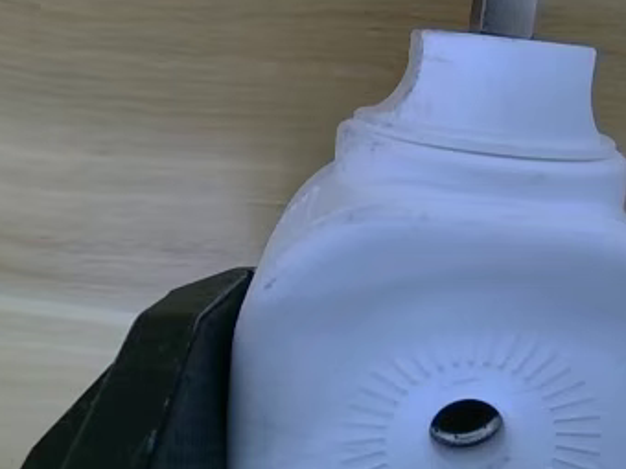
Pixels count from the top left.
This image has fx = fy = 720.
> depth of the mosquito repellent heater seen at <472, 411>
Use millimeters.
83 millimeters
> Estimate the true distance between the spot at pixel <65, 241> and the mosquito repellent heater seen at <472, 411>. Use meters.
0.072 meters
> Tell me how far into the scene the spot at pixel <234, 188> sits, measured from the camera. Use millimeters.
114 millimeters
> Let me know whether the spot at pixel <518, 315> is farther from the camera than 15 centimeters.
Nope
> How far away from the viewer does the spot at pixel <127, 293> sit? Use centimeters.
12.4 centimeters
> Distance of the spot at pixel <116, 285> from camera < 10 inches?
Yep
